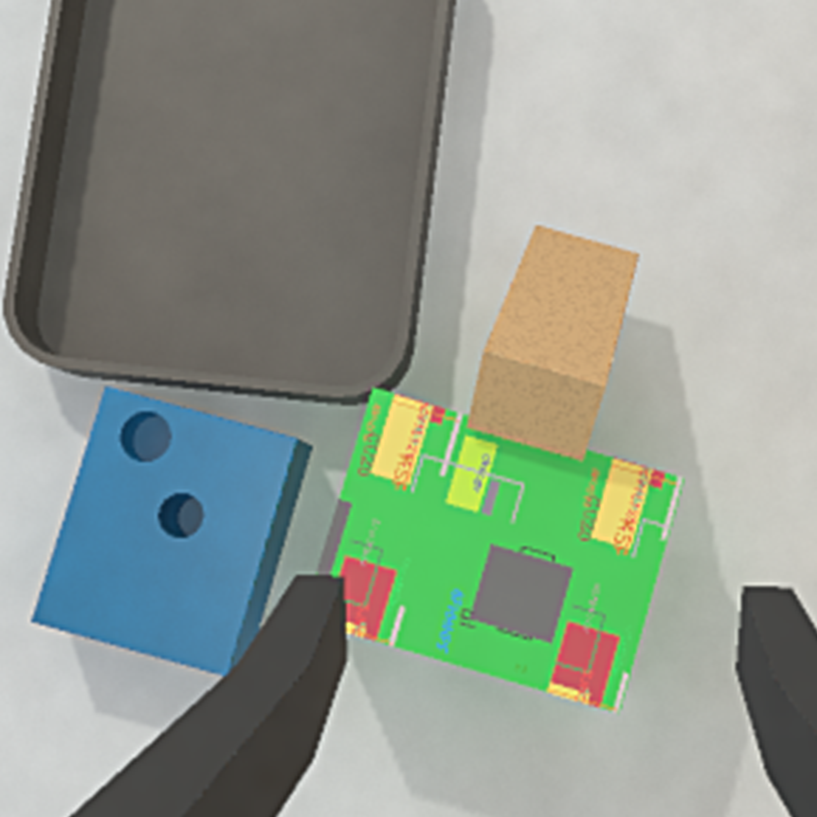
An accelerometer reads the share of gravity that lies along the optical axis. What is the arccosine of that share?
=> about 9°
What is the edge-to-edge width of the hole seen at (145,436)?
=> about 21 millimeters
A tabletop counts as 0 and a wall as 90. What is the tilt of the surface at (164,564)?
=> about 0°
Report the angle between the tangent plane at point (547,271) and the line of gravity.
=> about 45°
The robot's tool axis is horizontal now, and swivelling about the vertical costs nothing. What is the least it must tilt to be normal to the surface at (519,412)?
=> about 45°
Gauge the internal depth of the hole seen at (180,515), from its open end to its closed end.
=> about 28 millimeters
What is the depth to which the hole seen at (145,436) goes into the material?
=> about 17 millimeters
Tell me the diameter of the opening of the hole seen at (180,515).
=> about 19 millimeters
